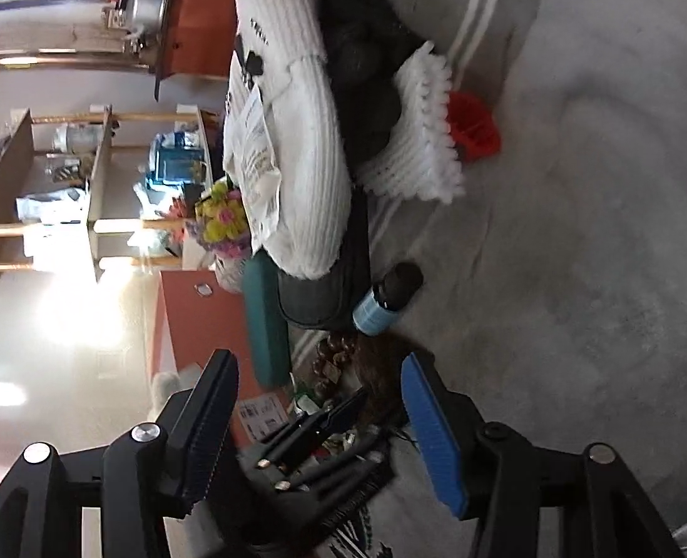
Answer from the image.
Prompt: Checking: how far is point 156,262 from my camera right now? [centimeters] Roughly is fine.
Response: roughly 88 centimeters

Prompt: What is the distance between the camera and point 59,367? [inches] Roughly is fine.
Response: roughly 26 inches

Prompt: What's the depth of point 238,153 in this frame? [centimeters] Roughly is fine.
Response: roughly 29 centimeters

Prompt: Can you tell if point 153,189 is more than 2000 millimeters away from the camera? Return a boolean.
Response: false

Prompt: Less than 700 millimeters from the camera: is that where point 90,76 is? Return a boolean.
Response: false

